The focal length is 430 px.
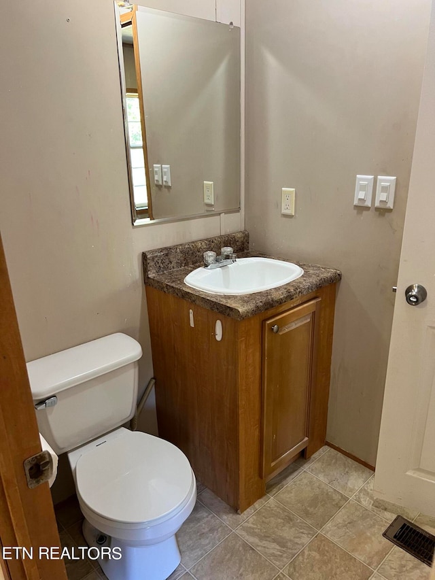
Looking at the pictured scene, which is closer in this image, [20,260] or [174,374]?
[20,260]

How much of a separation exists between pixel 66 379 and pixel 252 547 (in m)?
0.91

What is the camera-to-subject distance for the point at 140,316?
183 centimetres

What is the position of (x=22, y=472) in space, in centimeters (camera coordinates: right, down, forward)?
(-28, 26, 61)

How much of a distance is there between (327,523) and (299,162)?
1.44 meters

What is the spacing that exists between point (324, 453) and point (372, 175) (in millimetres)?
1269

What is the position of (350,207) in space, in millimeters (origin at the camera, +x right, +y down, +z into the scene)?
(517, -323, 1674)

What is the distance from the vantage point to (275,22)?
1728 millimetres

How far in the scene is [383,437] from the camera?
164 cm

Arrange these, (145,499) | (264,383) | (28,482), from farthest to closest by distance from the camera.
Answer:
(264,383)
(145,499)
(28,482)

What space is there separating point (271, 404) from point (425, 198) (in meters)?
0.90

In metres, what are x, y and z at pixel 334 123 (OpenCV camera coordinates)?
(0.45, -0.64, 1.64)

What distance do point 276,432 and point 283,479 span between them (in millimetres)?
305

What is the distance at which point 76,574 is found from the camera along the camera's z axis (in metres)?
1.50

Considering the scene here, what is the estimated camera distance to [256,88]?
1.88m

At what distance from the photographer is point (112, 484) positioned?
138cm

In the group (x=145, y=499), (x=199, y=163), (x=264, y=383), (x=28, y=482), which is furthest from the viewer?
(x=199, y=163)

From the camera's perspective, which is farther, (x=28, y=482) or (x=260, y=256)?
(x=260, y=256)

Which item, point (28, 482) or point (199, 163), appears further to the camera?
point (199, 163)

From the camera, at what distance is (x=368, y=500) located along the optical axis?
176cm

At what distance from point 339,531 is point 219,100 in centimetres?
181

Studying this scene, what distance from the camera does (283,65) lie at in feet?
5.72

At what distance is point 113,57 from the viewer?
1510 millimetres
